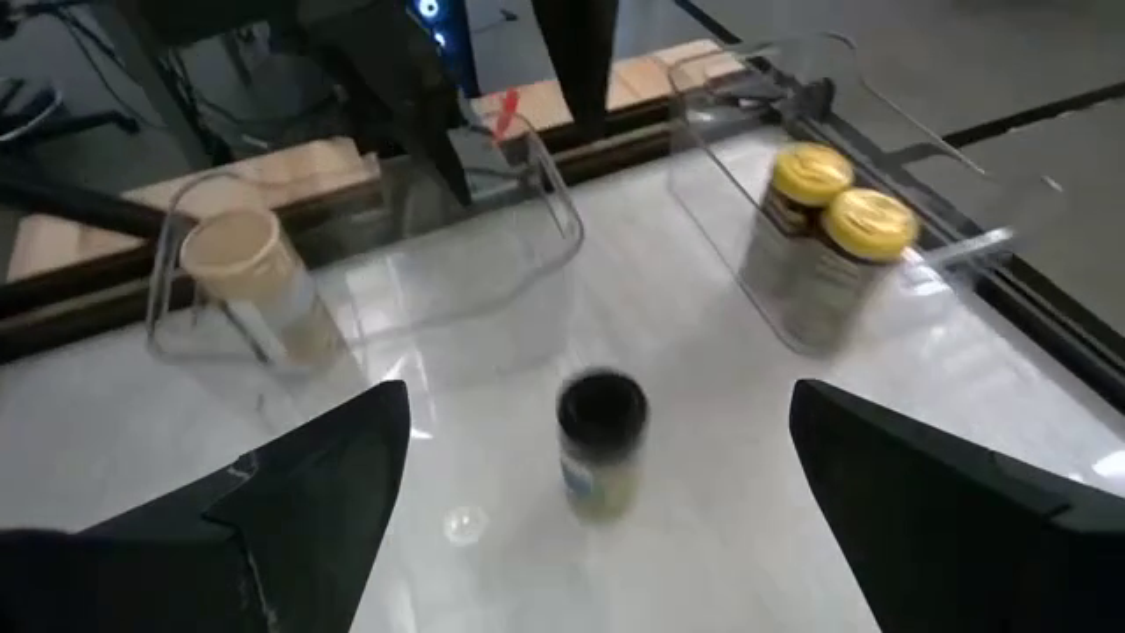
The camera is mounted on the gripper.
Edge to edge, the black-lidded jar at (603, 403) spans 4 centimeters.
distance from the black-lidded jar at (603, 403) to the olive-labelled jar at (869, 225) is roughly 19 centimeters
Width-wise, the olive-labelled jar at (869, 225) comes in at 5 centimeters.
